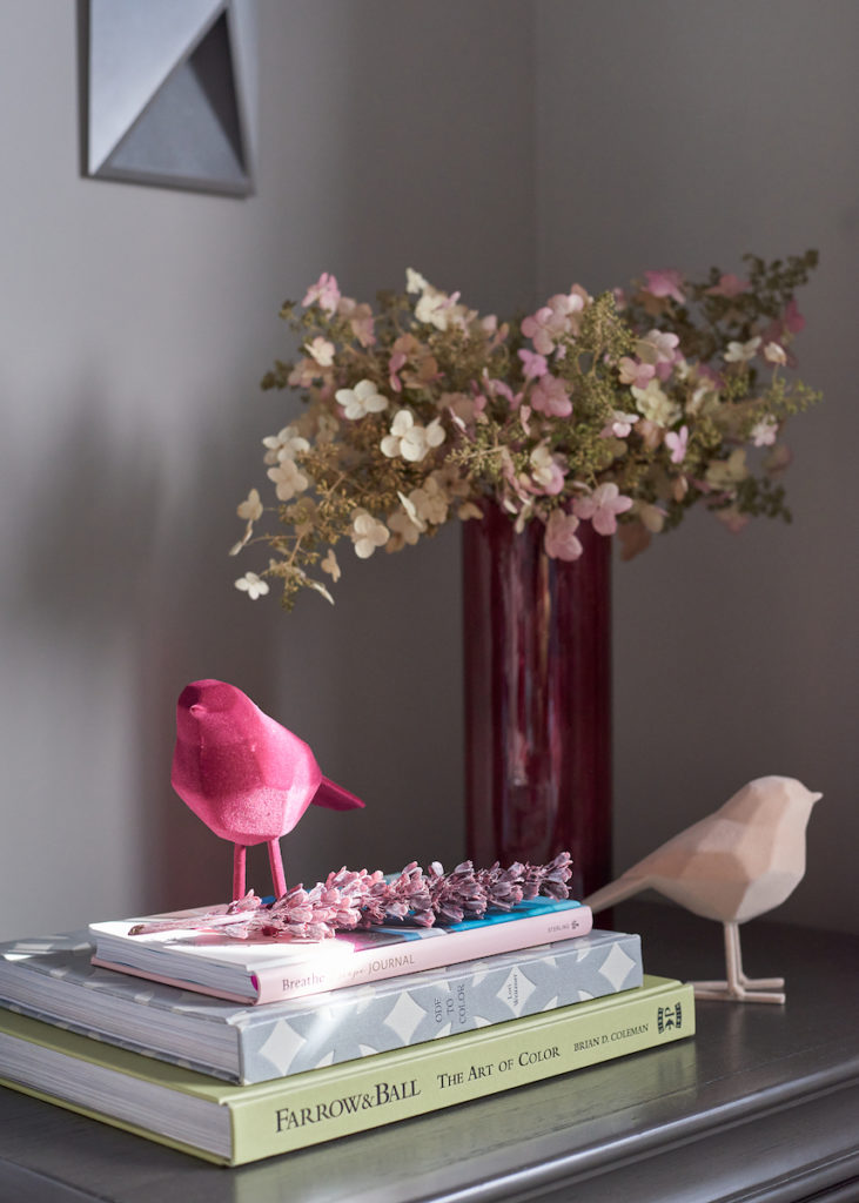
Which one is deeper in the image, the dark red glass vase at (536,697) or the pink bird figurine at (246,772)? Tell me briefly.
Answer: I think the dark red glass vase.
I want to know how far point (270,25) is from the camera. No need to be exact. Tell me briefly.
Answer: Roughly 1.6 meters.
Compare the blush bird figurine at (729,872) with the pink book at (327,955): which one is closer to the camera? Tell me briefly.
Answer: That's the pink book.
Which one is deeper in the image, the dried foliage sprig at (380,902) or point (579,643)? Tell me briefly.
Answer: The more distant is point (579,643).
Estimate the real-world distance between the blush bird figurine at (729,872) and point (233,35). No need to be exact. Tell me briefly.
Answer: Just about 0.7 meters.
